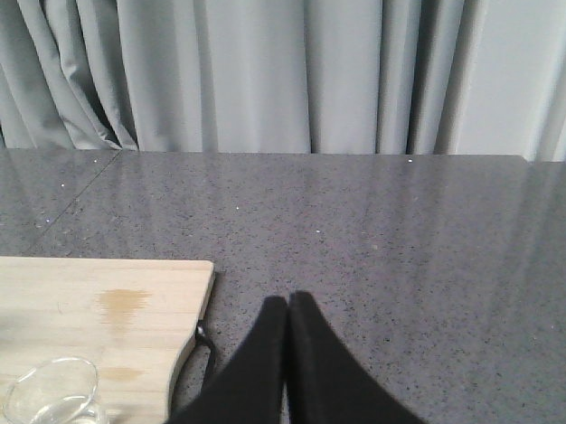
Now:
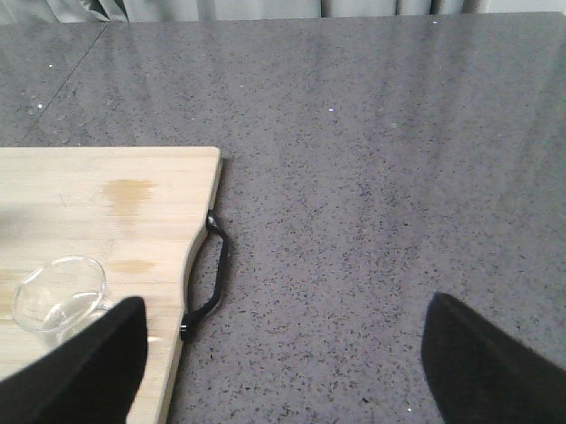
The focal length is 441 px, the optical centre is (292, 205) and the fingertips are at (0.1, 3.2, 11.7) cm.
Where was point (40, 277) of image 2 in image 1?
[34, 377]
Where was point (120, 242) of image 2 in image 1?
[111, 350]
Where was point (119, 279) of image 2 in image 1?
[106, 387]
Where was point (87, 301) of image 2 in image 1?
[75, 404]
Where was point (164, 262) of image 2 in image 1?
[151, 370]
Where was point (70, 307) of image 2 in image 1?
[58, 409]
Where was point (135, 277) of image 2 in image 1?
[121, 384]
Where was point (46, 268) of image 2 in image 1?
[41, 369]
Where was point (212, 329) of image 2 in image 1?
out of view
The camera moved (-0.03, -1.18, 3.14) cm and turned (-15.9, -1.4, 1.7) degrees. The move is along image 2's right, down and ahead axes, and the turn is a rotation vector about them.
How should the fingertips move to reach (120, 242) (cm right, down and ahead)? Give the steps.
Match in image 1: (111, 350)
Lens distortion: small, but the point shifts too little to triangulate reliably
Depth by eye ≈ 34.0 cm
Right of the camera = (x - centre x) · depth / focal length = (120 - 292) · 34.0 / 441 = -13.3 cm
Down from the camera = (y - centre y) · depth / focal length = (242 - 205) · 34.0 / 441 = 2.9 cm
From the fingertips = (right, down, depth) - fingertips = (-13.3, 2.9, 34.0) - (0.1, 3.2, 11.7) = (-13.4, -0.3, 22.3) cm
Between the fingers? no
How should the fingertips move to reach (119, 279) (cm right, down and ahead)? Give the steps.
Match in image 1: (106, 387)
Lens distortion: small, but the point shifts too little to triangulate reliably
Depth by eye ≈ 31.5 cm
Right of the camera = (x - centre x) · depth / focal length = (119 - 292) · 31.5 / 441 = -12.4 cm
Down from the camera = (y - centre y) · depth / focal length = (279 - 205) · 31.5 / 441 = 5.3 cm
From the fingertips = (right, down, depth) - fingertips = (-12.4, 5.3, 31.5) - (0.1, 3.2, 11.7) = (-12.5, 2.1, 19.8) cm
Between the fingers? no
